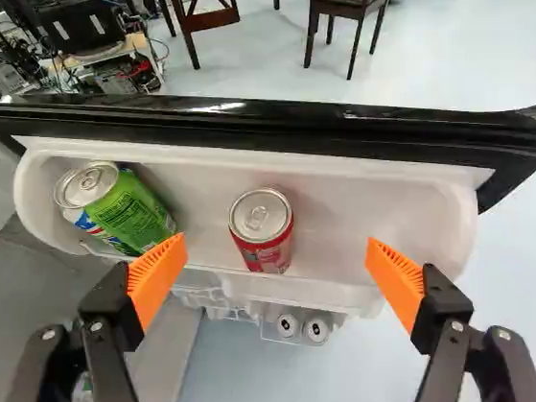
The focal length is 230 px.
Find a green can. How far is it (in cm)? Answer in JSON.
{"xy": [110, 193], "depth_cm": 20.9}
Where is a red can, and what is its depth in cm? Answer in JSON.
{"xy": [262, 212], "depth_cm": 21.3}
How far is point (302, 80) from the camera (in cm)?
164.5
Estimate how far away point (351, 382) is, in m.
0.662
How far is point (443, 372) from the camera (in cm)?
8.5
